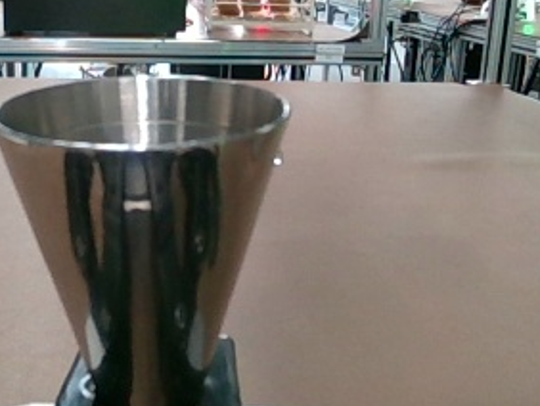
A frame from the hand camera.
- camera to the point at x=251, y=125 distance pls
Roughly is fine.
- 13 centimetres
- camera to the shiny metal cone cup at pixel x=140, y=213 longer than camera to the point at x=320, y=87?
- no
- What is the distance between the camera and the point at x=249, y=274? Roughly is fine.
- 58 centimetres
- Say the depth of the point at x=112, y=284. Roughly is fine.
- 11 centimetres
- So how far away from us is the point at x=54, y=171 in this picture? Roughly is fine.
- 10 centimetres
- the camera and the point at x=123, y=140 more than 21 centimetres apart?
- no
